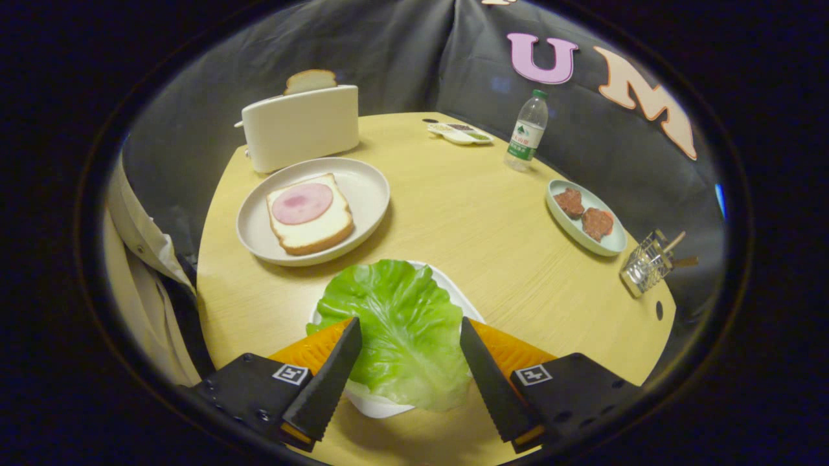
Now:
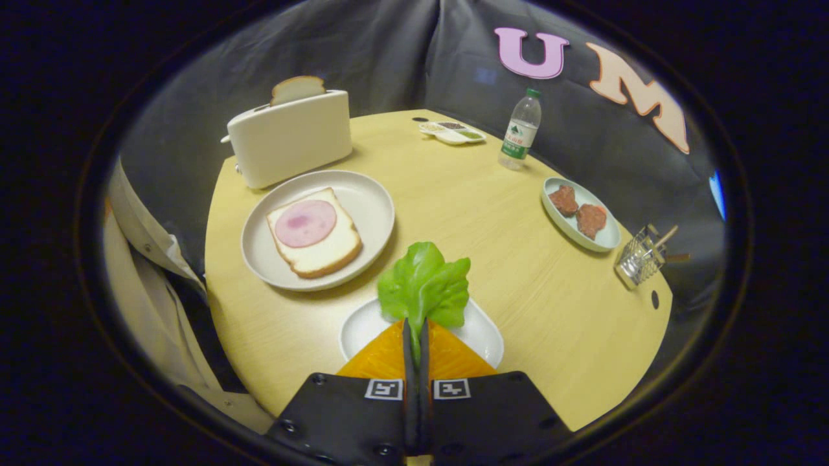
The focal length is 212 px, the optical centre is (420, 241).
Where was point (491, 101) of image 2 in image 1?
[501, 106]
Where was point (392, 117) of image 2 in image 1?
[402, 117]
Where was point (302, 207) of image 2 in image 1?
[301, 188]
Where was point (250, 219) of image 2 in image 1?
[250, 198]
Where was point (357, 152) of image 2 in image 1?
[364, 145]
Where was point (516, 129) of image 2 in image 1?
[522, 129]
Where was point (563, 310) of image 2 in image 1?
[562, 312]
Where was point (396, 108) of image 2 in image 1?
[408, 109]
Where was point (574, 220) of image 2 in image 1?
[579, 222]
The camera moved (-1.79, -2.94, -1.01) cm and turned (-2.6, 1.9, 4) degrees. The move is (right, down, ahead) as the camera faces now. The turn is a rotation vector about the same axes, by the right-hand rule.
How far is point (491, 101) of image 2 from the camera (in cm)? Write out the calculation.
In image 1: (501, 106)
Lens distortion: too large to triangulate
Depth ≈ 55.5 cm
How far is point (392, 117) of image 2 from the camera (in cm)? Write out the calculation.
In image 1: (402, 117)
Lens distortion: too large to triangulate
Depth ≈ 59.4 cm
